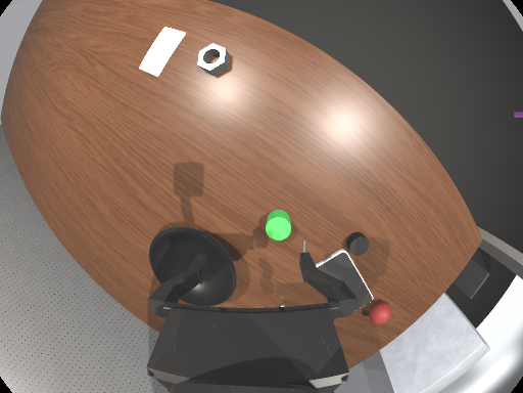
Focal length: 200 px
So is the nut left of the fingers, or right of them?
left
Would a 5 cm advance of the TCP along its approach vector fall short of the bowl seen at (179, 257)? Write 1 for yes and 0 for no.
1
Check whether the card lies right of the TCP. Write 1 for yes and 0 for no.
0
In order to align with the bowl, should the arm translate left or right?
Left, I think.
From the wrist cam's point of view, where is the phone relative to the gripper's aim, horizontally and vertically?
Just 15.1 cm to the right and 10.7 cm down.
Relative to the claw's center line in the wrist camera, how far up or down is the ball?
The ball is 18.5 cm down.
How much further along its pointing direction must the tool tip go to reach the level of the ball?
About 5.0 cm.
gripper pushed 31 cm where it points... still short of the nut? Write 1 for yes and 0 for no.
0
